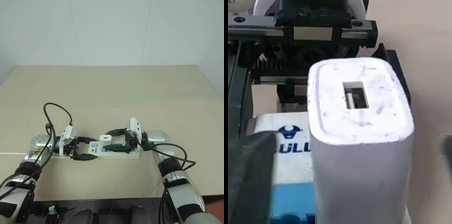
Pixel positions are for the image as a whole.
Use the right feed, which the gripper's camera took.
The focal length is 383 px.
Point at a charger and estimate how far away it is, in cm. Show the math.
Pixel: (359, 167)
Edges: (313, 169), (410, 163)
Size in the image = sqrt((410 - 313)**2 + (169 - 163)**2) = 97 px
Physical size ~ 2.3 cm
Distance from the camera = focal length * physical size / size in the image = 383 * 2.3 / 97 = 9.1 cm
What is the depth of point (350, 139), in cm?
8.5
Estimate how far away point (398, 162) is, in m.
0.089
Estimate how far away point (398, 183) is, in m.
0.093
